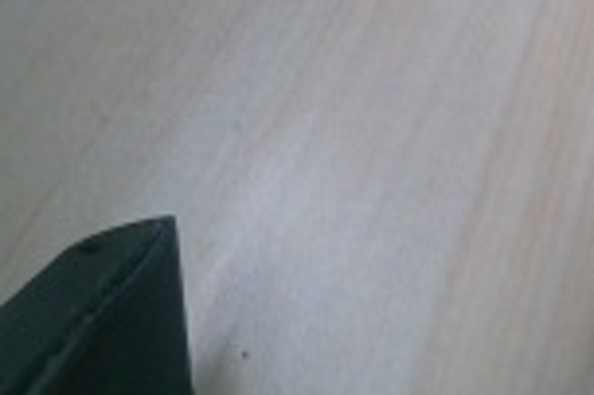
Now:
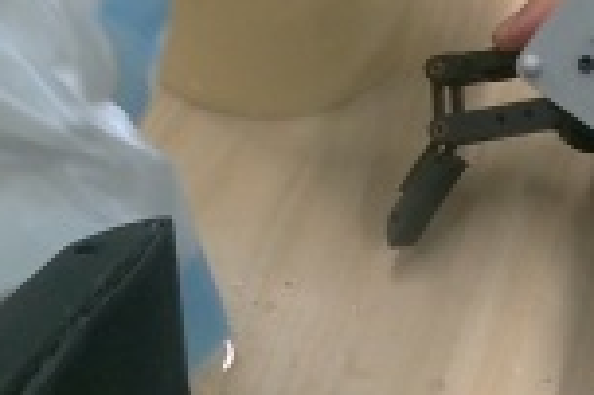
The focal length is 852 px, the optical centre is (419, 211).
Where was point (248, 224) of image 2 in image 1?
out of view
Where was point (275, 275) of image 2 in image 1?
out of view
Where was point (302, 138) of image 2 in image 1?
out of view
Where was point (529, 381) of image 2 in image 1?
out of view
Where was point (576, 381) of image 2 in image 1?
out of view
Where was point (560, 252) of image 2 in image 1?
out of view
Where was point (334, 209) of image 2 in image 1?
out of view
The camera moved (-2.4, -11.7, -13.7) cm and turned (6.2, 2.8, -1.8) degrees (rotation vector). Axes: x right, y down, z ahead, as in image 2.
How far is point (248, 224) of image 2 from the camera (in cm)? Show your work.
Match in image 1: out of view, so can't triangulate
Estimated depth ≈ 33.0 cm
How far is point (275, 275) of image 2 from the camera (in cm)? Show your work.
Match in image 1: out of view, so can't triangulate
Estimated depth ≈ 31.9 cm
